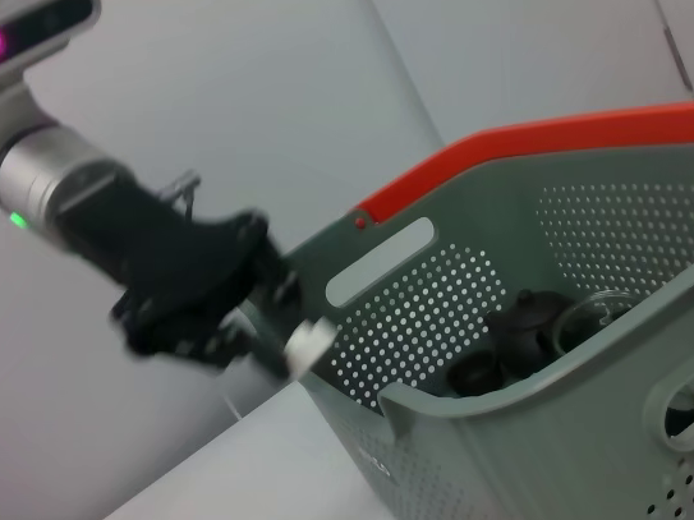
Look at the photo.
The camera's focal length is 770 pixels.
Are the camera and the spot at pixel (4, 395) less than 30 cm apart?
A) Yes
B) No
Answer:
B)
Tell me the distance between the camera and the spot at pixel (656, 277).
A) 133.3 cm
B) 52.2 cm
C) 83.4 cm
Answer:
B)
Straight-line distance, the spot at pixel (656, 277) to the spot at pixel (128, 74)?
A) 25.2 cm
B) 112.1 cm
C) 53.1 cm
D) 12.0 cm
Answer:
C)
